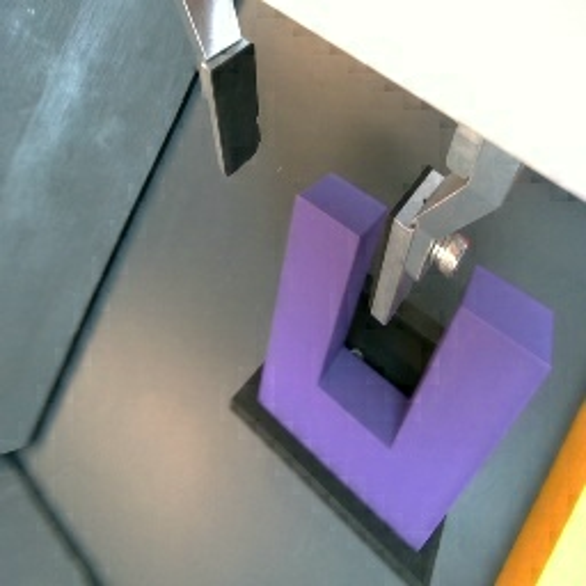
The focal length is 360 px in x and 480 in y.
The surface at [271, 399] — depth (centimeters)? Format: JSON
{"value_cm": 19.9}
How far does the surface at [90, 163] sit from the surface at [214, 397] (centimeters)? Format: JSON
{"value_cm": 16.1}
how far away is the surface at [280, 88] from the camera in this shot
I need it in centimeters. Format: JSON
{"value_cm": 26.4}
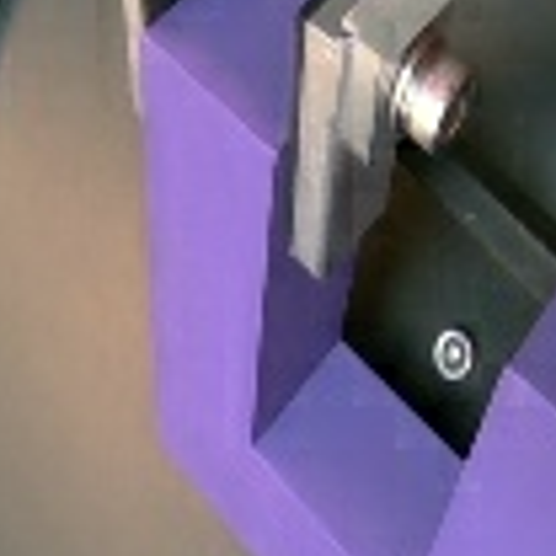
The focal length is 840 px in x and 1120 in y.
The surface at [147, 521] — depth (centimeters)? Format: JSON
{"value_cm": 26.9}
How far does the surface at [286, 483] sit from the surface at [408, 547] (centimeters)? Format: JSON
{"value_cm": 2.7}
how far away is the surface at [457, 323] from the camera in this shot
I need it in centimeters. Format: JSON
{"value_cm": 21.2}
